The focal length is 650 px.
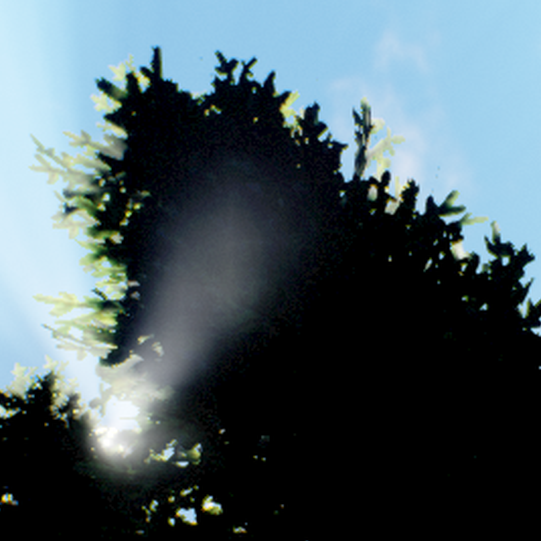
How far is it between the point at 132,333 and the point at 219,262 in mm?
1236

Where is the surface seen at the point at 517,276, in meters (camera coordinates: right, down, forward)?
(1.51, 0.04, 3.86)

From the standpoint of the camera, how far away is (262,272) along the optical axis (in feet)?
11.6

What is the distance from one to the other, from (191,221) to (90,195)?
1963 millimetres

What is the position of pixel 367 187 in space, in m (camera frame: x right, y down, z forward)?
(0.95, -0.77, 6.44)

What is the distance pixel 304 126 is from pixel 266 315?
2859 millimetres

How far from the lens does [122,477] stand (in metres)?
5.06

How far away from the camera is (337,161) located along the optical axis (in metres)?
6.06

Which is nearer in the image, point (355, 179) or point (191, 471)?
point (191, 471)

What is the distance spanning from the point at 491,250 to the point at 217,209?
236 centimetres

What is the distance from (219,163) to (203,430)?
2.74 meters

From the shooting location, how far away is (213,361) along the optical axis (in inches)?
148

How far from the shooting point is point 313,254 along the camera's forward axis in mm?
5033

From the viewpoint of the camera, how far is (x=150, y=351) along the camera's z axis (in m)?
4.74

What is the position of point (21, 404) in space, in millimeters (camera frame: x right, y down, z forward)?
(-3957, 2244, 11047)

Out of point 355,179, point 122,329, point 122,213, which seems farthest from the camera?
point 355,179

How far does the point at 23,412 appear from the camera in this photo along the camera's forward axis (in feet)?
36.2

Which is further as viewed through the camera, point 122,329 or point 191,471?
point 122,329

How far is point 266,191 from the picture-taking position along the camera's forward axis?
19.6 feet

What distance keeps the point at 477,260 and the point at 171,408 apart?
238 cm

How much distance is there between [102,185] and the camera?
791 centimetres

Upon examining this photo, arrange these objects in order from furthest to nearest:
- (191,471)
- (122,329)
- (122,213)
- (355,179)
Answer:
(355,179) → (122,213) → (122,329) → (191,471)
